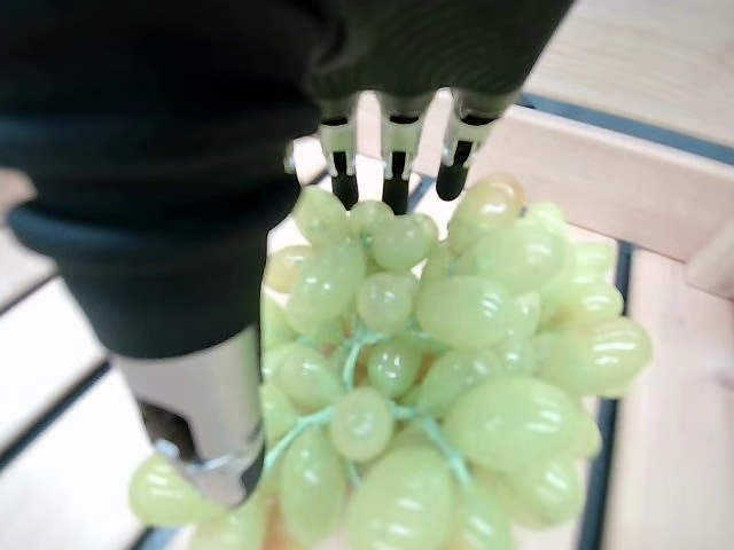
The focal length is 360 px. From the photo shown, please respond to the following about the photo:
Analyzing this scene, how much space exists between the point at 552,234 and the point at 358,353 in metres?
0.08

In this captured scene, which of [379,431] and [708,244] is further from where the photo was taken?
[708,244]

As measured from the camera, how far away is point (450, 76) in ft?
0.24

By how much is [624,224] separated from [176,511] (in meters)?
0.28

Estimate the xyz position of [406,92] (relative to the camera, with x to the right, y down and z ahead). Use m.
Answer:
(0.012, -0.042, 0.077)

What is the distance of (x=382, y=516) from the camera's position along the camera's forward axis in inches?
3.88

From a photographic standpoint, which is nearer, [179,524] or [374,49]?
[374,49]

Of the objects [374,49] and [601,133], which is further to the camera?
[601,133]

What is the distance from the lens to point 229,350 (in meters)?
0.06

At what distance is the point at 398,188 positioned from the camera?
6.19 inches

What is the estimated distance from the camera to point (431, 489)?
0.335ft

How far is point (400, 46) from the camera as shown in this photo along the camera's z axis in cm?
6.2

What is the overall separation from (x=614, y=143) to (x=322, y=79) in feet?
0.74

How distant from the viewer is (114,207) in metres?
0.04

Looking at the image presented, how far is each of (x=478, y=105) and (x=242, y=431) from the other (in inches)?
3.97

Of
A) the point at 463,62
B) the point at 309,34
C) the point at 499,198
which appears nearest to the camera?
the point at 309,34

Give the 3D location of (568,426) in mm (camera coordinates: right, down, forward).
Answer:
(60, 37, 99)

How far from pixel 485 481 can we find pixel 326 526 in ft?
0.17

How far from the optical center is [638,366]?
117 millimetres

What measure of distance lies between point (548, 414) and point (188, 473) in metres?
0.09

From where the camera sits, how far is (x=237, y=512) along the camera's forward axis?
0.11m

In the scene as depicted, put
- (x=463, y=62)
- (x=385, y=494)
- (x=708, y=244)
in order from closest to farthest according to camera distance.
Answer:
1. (x=463, y=62)
2. (x=385, y=494)
3. (x=708, y=244)

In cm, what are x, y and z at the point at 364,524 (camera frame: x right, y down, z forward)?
(0.4, 6.3, 10.0)
